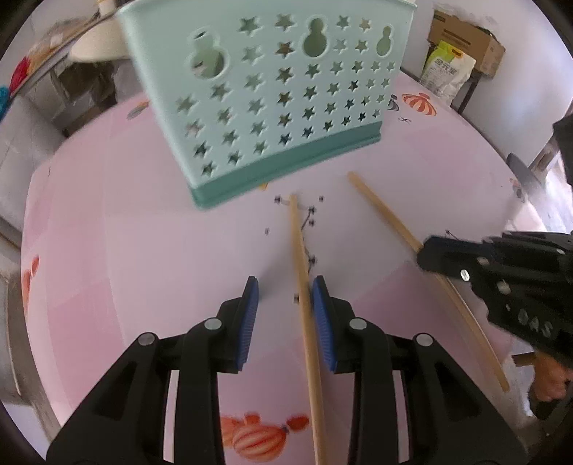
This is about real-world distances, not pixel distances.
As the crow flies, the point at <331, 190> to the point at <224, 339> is 0.131 meters.
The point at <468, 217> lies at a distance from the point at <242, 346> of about 0.212 meters.
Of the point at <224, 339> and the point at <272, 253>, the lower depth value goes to the point at <224, 339>.
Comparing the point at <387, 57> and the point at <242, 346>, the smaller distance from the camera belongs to the point at <242, 346>.
